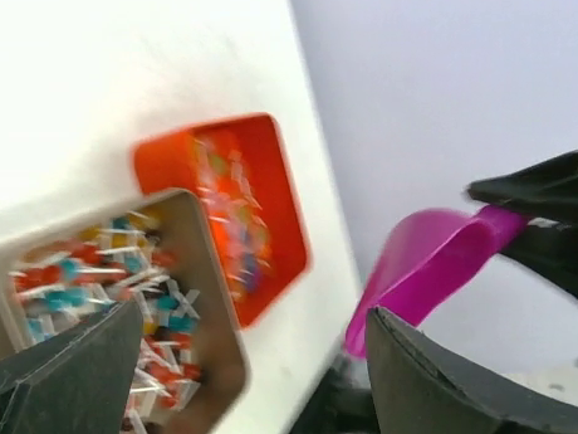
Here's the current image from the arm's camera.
To reach the scoop @ (434, 267), the hand has to go right.
Looking down the gripper's axis, the fingertips are behind the scoop @ (434, 267) by 4 inches.
